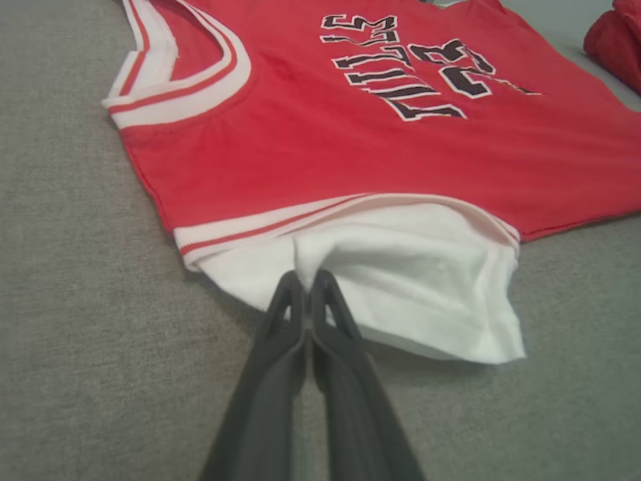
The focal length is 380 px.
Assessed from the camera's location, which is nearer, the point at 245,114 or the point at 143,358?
the point at 143,358

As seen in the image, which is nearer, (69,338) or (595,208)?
(69,338)

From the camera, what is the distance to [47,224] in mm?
139

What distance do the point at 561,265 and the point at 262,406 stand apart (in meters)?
0.199

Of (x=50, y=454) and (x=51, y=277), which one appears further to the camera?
(x=51, y=277)

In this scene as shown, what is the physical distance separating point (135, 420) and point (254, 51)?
209mm

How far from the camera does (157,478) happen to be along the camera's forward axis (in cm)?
11.0

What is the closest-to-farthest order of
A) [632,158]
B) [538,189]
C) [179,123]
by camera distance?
[179,123], [538,189], [632,158]

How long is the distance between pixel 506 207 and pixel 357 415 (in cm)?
18.0

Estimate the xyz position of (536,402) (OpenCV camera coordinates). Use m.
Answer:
(0.094, 0.071, 0.163)

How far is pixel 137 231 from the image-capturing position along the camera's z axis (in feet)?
0.486

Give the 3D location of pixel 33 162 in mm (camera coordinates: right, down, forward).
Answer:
(-118, -32, 152)

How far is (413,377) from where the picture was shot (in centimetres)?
15.1

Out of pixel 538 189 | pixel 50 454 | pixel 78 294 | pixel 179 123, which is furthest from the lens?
pixel 538 189

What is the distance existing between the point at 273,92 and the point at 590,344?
0.211m

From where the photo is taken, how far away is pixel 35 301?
124 millimetres

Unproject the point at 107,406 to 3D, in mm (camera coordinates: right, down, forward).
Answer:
(-67, 52, 115)

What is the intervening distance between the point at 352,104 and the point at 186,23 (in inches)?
4.71

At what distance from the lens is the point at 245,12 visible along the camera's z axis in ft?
0.862

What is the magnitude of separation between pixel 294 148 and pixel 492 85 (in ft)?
0.576

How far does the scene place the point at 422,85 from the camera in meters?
0.253

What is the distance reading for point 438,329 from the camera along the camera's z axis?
5.71 inches

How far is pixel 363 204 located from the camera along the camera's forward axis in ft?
0.549
